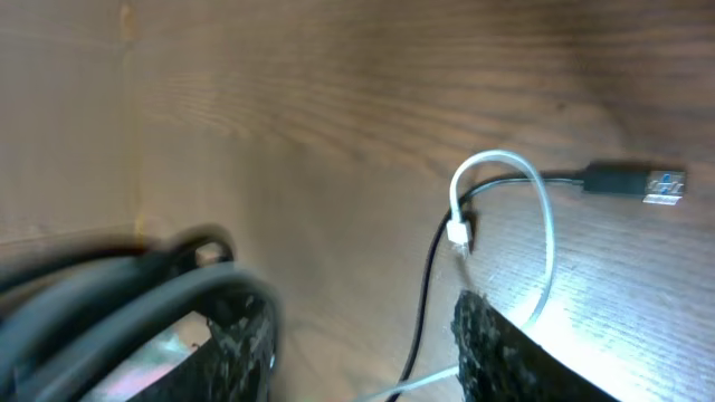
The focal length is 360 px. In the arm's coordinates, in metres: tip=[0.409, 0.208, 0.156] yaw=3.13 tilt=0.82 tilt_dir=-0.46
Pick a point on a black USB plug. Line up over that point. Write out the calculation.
Black USB plug: at (611, 178)
Spot straight below the gripper: (550, 238)
Offset right in the picture ≈ 0.028 m
Offset up in the picture ≈ 0.036 m
Picture right, in the arm's axes = (cos(yaw), sin(yaw)) = (cos(3.13), sin(3.13)) = (-1.000, 0.012)
Picture up, in the arm's axes = (-sin(yaw), cos(yaw)) = (-0.012, -1.000)
Move = offset right × picture right + offset up × picture up = 0.028 × (-1.000, 0.012) + 0.036 × (-0.012, -1.000) = (-0.028, -0.036) m
Goal = tip + move = (0.409, 0.208) + (-0.028, -0.036) = (0.381, 0.172) m
Length of the move = √((-0.028)² + (-0.036)²) = 0.046 m
Lined up before the move (within 0.02 m)? 0.046 ≥ 0.02, so no
